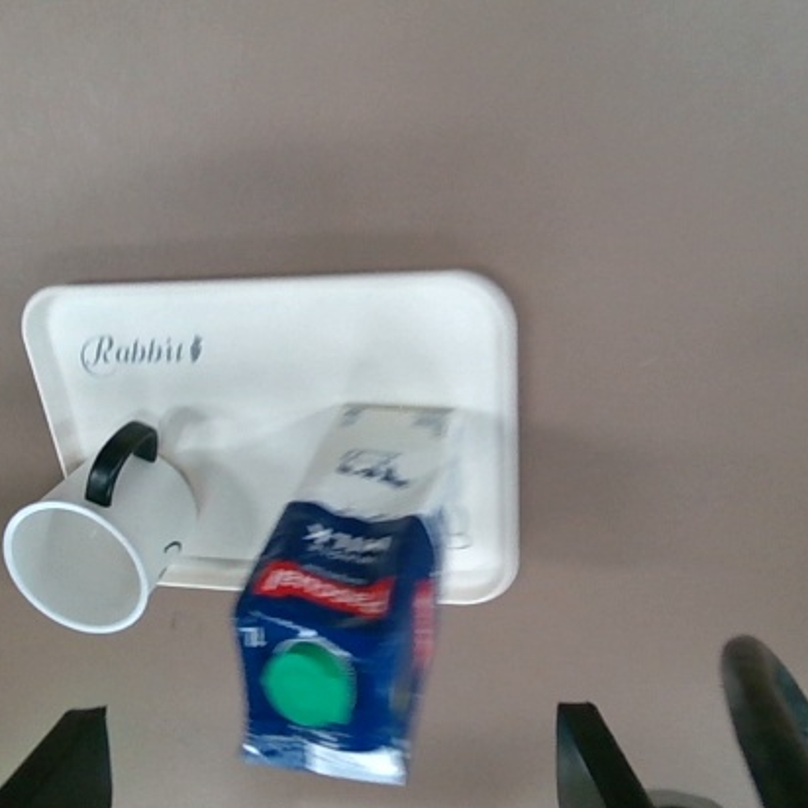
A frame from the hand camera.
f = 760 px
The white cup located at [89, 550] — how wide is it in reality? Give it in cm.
11.9 cm or so.

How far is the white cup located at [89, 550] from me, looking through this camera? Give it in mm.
Somewhere near 488 mm.

